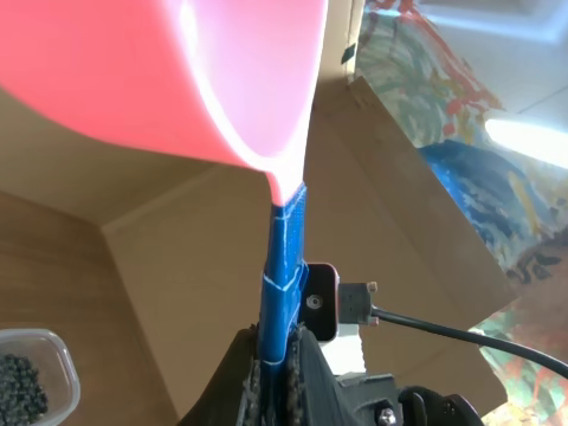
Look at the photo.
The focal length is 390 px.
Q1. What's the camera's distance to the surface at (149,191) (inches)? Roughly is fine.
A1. That's 38 inches.

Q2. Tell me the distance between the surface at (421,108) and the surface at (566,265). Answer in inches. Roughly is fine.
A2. ~53 inches

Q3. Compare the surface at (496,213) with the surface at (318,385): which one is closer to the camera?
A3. The surface at (318,385) is the nearer one.

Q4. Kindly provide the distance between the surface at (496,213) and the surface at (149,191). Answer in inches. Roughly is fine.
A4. roughly 90 inches

